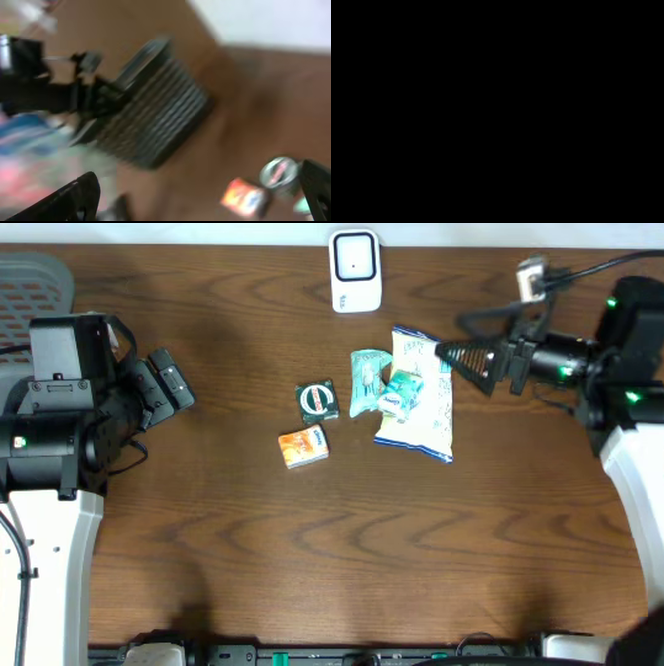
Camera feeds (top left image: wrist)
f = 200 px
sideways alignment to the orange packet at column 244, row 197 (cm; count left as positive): -10
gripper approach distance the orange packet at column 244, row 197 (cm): 21
